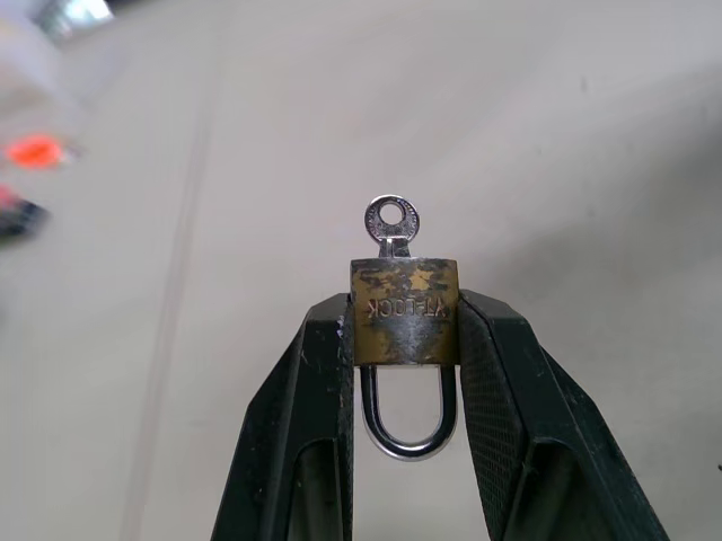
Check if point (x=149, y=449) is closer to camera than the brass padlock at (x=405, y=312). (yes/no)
No
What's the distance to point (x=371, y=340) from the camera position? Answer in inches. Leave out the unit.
4
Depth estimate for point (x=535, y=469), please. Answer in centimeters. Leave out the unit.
6
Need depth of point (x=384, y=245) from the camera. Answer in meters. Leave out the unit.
0.10
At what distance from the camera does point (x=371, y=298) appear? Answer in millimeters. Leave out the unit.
95
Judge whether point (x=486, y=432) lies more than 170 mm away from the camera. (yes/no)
No
